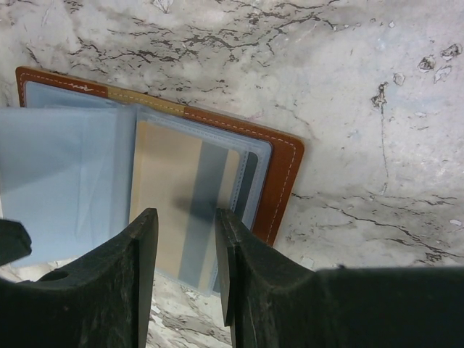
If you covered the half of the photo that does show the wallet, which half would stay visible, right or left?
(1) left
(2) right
2

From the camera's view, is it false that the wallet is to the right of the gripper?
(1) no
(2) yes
2

